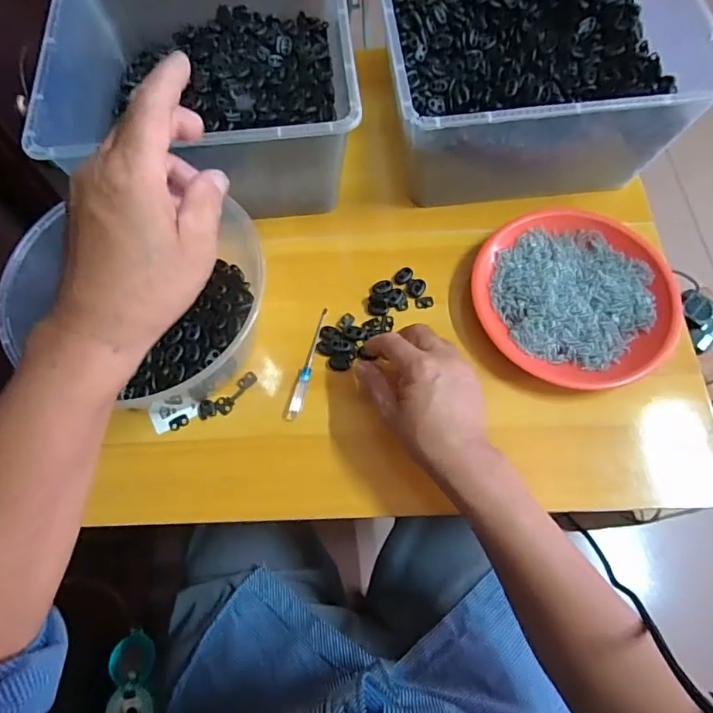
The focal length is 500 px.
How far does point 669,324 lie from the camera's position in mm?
490

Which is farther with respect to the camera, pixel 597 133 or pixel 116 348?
pixel 597 133

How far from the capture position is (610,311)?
50.1 cm

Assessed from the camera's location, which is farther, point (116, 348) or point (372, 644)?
point (372, 644)

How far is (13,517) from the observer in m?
0.240

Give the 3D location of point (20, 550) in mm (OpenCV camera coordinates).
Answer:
(-172, 99, 246)

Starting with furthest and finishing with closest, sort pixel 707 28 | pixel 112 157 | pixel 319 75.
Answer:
pixel 319 75
pixel 707 28
pixel 112 157

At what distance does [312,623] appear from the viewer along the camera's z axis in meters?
0.500

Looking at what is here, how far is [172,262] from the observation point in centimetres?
24.7

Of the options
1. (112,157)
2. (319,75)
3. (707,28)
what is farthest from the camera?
(319,75)

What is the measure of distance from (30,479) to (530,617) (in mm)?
338

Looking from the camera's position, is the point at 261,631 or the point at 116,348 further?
the point at 261,631

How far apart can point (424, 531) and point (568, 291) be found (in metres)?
0.296

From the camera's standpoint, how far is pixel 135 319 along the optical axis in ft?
0.798

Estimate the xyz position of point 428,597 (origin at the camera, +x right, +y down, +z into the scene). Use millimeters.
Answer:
(73, 250, 520)

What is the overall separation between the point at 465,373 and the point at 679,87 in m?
0.370

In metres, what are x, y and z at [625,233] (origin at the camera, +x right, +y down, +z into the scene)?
(0.274, -0.126, 0.521)

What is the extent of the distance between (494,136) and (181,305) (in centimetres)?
36.4

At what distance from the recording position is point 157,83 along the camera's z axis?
0.816 feet

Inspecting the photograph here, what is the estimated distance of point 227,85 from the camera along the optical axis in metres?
0.548

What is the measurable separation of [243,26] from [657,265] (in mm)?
539

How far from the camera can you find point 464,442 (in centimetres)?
39.3

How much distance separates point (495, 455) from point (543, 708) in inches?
9.87
